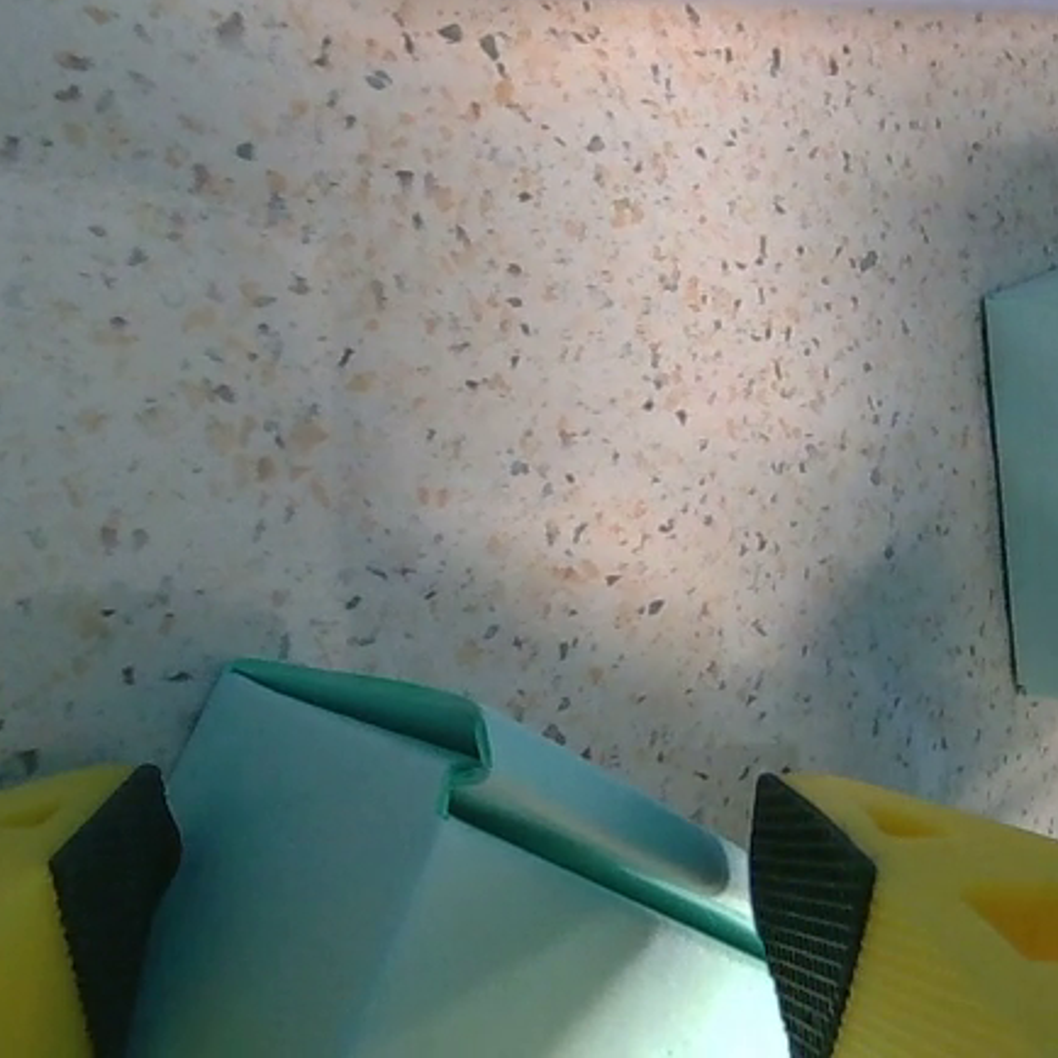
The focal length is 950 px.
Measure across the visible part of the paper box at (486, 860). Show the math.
Actual span ~ 5.8 cm
Opposite edges: (186, 860), (744, 860)
Span in the image = 744 - 186 = 558 px
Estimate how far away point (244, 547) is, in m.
0.106
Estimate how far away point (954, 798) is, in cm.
23.1
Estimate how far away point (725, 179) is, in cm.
16.1
